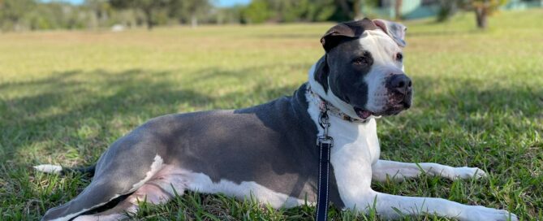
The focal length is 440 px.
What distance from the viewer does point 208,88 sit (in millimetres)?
7523

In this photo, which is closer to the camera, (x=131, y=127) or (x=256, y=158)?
(x=256, y=158)

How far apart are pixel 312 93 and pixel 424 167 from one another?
958mm

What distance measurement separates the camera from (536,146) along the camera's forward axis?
3.34 metres

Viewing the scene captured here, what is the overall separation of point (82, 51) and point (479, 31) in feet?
60.0

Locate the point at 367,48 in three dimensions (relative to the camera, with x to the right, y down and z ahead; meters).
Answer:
(0.54, -0.35, 2.47)

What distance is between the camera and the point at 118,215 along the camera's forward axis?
2.67 m

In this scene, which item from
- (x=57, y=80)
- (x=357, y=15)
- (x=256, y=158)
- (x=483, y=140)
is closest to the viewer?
(x=256, y=158)

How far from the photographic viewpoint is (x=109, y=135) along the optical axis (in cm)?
450

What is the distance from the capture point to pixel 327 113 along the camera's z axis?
268 cm

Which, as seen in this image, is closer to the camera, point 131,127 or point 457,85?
point 131,127

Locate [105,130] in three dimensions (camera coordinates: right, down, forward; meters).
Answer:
(-1.80, 0.21, 4.72)

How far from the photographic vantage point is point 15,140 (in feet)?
14.6

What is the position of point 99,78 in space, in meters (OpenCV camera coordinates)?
(-3.87, -0.72, 9.84)

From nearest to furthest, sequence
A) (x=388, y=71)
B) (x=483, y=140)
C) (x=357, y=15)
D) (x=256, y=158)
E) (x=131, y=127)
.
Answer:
(x=388, y=71)
(x=256, y=158)
(x=483, y=140)
(x=131, y=127)
(x=357, y=15)

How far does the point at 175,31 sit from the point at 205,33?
32.0ft

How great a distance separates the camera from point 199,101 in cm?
629

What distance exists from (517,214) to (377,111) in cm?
97

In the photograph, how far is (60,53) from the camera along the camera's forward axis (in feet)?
61.6

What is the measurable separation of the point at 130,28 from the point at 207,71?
6887cm

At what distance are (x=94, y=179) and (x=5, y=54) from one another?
62.7ft

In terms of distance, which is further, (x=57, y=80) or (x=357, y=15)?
(x=357, y=15)

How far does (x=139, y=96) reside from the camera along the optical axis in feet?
23.0
